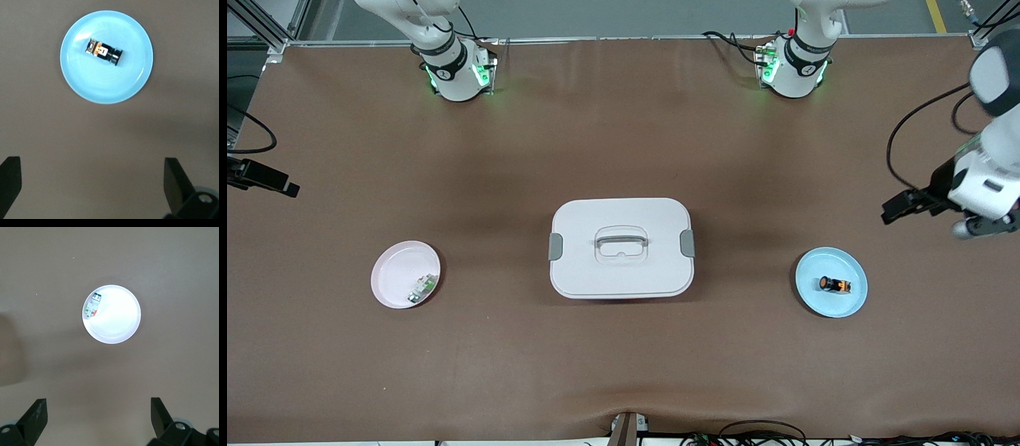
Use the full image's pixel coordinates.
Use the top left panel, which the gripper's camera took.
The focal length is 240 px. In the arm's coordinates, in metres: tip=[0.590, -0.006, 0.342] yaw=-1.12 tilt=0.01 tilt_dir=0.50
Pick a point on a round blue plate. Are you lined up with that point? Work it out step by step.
Round blue plate: pixel (107, 83)
Going straight down, the gripper lands at: (103, 96)
Gap right in the picture ≈ 0.009 m
Gap up in the picture ≈ 0.026 m
Picture right, in the arm's axes = (cos(yaw), sin(yaw)) = (cos(-1.12), sin(-1.12)) = (0.436, -0.900)
Picture up, in the arm's axes = (-sin(yaw), cos(yaw)) = (0.900, 0.436)
Move = gap right × picture right + gap up × picture up = 0.009 × (0.436, -0.900) + 0.026 × (0.900, 0.436) = (0.027, 0.003) m
Target = tip + move = (0.590, -0.006) + (0.027, 0.003) = (0.617, -0.003) m
Distance to move = √(0.027² + 0.003²) = 0.027 m
Lined up (within 0.02 m)? 0.027 ≥ 0.02, so no
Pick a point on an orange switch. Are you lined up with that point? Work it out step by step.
Orange switch: pixel (104, 51)
Going straight down, the gripper lands at: (103, 96)
Gap right in the picture ≈ 0.006 m
Gap up in the picture ≈ 0.090 m
Picture right, in the arm's axes = (cos(yaw), sin(yaw)) = (cos(-1.12), sin(-1.12)) = (0.436, -0.900)
Picture up, in the arm's axes = (-sin(yaw), cos(yaw)) = (0.900, 0.436)
Move = gap right × picture right + gap up × picture up = 0.006 × (0.436, -0.900) + 0.090 × (0.900, 0.436) = (0.084, 0.034) m
Target = tip + move = (0.590, -0.006) + (0.084, 0.034) = (0.674, 0.028) m
Distance to move = √(0.084² + 0.034²) = 0.091 m
Lined up (within 0.02 m)? 0.091 ≥ 0.02, so no
